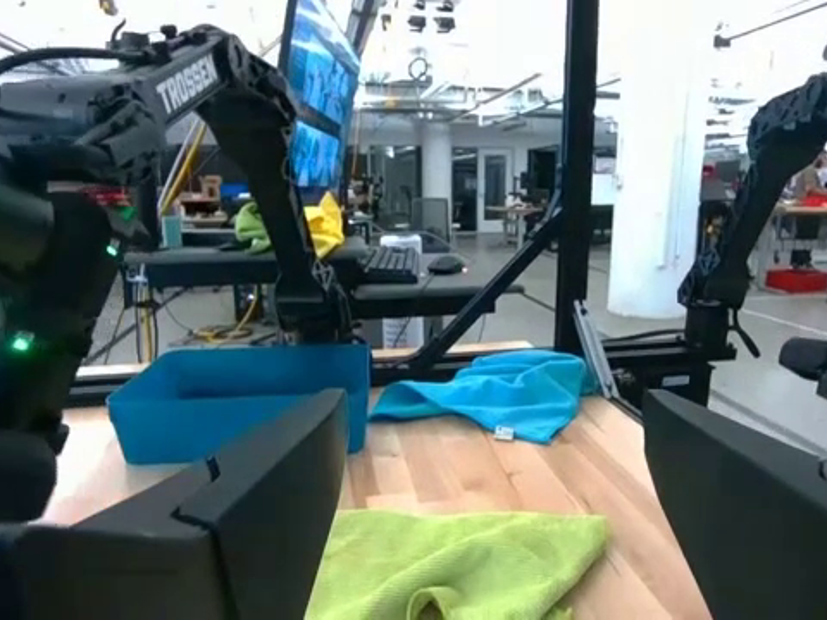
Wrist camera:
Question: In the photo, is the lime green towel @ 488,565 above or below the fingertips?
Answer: below

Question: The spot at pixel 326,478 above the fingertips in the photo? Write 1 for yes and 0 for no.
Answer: 0

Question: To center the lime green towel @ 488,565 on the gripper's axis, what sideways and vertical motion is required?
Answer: 0.8 inches right / 9.7 inches down

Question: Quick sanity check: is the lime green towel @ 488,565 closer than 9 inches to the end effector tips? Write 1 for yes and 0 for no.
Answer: 0

